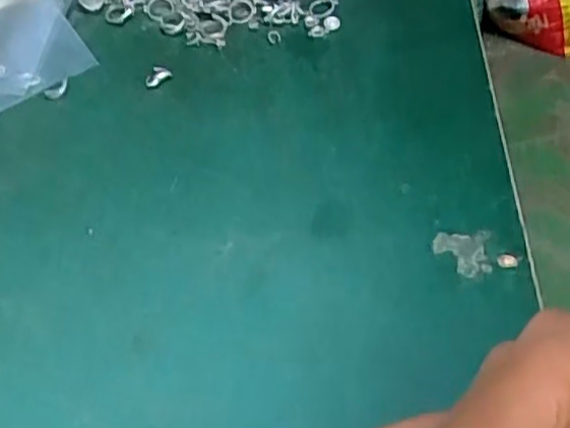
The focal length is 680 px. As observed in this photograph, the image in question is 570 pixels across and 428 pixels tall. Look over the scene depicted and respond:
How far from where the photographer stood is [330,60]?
0.503m

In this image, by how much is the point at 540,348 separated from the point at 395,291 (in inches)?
8.29

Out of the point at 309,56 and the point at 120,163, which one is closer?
the point at 120,163

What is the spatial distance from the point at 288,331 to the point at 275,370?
0.072ft

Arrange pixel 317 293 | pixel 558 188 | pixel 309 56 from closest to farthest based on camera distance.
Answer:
pixel 317 293, pixel 309 56, pixel 558 188

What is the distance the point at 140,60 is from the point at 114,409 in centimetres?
26.8

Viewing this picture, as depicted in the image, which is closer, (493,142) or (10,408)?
(10,408)

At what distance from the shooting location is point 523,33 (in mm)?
1718

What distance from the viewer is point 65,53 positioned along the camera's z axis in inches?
19.78

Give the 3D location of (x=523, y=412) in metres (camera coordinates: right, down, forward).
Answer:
(0.053, 0.044, 0.155)

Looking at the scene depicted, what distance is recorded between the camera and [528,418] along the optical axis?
0.506 ft

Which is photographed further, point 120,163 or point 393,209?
point 120,163

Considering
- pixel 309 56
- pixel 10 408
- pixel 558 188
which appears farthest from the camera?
pixel 558 188

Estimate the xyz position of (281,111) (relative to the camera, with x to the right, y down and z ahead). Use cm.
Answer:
(-0.2, -7.0, 46.1)

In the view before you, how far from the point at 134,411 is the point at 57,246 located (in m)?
0.120

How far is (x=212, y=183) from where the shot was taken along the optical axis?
426 millimetres

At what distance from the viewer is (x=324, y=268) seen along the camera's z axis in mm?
385

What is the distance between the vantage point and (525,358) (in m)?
0.165

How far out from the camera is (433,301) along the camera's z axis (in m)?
0.372

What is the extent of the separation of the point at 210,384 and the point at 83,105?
23.2cm

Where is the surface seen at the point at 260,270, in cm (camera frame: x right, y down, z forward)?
(-1.4, 3.2, 38.6)

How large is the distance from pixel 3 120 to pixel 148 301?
0.188m

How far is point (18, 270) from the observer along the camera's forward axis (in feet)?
1.300
